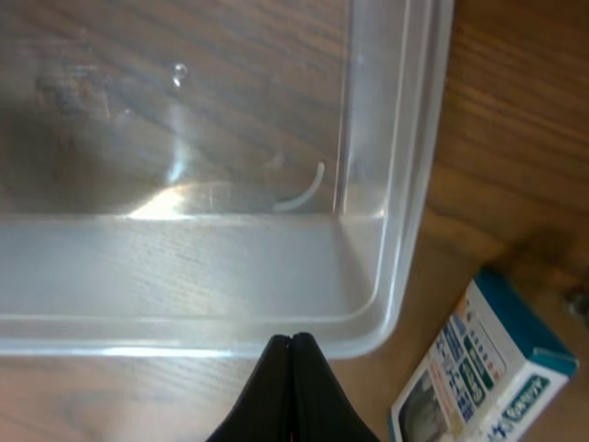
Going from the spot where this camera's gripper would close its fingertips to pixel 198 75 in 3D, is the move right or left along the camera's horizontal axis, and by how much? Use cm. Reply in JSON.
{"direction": "left", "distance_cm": 4.7}

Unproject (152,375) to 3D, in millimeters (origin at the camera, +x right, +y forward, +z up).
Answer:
(-101, 281, -110)

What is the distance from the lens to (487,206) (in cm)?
23.0

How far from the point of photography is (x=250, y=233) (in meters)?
0.233

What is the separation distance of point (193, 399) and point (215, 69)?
0.229 metres

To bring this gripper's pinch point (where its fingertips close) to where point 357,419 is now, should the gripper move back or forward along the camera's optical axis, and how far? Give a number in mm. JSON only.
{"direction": "back", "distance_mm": 37}

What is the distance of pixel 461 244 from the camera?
0.787 feet

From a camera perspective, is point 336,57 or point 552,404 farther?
point 552,404

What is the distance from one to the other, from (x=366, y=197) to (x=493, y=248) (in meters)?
0.085

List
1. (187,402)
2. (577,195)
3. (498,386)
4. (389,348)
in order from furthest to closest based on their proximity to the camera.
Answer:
1. (187,402)
2. (389,348)
3. (577,195)
4. (498,386)

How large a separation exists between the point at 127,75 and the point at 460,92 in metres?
0.173

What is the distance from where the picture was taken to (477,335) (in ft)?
0.713

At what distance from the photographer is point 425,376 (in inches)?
10.03

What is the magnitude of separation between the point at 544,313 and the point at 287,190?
18.4cm

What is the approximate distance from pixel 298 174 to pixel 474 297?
0.126m

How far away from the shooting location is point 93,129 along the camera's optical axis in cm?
21.4

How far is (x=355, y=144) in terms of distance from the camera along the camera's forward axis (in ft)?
0.710

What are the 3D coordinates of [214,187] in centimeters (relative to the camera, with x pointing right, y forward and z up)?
(-4.6, 22.7, 1.9)

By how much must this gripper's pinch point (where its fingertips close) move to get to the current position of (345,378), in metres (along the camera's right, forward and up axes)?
(0.038, 0.186, -0.077)

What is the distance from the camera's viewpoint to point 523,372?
180 millimetres

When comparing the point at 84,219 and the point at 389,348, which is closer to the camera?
the point at 84,219

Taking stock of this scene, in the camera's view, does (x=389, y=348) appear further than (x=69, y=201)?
Yes

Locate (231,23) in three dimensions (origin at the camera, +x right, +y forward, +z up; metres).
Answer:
(-0.031, 0.193, 0.097)

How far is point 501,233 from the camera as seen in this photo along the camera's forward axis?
0.237 metres

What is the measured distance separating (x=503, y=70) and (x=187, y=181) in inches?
6.95

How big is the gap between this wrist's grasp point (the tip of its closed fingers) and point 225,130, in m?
0.149

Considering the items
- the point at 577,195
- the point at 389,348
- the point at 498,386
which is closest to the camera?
the point at 498,386
